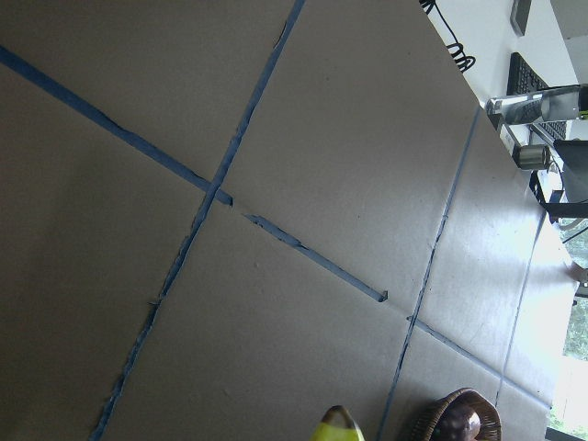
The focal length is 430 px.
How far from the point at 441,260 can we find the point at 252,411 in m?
0.395

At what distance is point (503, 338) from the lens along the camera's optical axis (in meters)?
0.878

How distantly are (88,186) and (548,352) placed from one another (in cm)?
117.1

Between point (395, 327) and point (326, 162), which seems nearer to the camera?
point (326, 162)

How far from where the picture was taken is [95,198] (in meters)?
0.319

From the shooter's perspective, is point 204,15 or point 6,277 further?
point 204,15

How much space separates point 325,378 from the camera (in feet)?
1.666

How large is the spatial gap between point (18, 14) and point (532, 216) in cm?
98.9

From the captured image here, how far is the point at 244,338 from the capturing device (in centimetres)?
42.2

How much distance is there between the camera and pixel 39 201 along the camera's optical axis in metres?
0.294

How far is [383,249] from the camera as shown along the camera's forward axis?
22.59 inches

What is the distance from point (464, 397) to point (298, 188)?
472mm

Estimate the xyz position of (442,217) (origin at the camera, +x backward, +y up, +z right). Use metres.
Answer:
(-0.678, 0.009, 0.234)

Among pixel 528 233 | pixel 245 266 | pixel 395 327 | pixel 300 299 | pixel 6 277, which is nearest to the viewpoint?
pixel 6 277

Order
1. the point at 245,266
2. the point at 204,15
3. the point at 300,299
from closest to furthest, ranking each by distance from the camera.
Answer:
1. the point at 204,15
2. the point at 245,266
3. the point at 300,299

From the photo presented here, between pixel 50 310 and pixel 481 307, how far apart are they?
725 millimetres

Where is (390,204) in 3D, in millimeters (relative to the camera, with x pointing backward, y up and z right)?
(-580, 25, 131)

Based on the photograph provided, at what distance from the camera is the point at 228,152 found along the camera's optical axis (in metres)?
0.398

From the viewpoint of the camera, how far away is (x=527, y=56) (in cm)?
111.8

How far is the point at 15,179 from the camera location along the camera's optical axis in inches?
11.19

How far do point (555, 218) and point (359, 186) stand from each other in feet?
2.857

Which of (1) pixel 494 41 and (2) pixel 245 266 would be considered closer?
(2) pixel 245 266

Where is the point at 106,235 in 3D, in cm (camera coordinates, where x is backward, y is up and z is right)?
(-32.6, -1.0, -14.4)
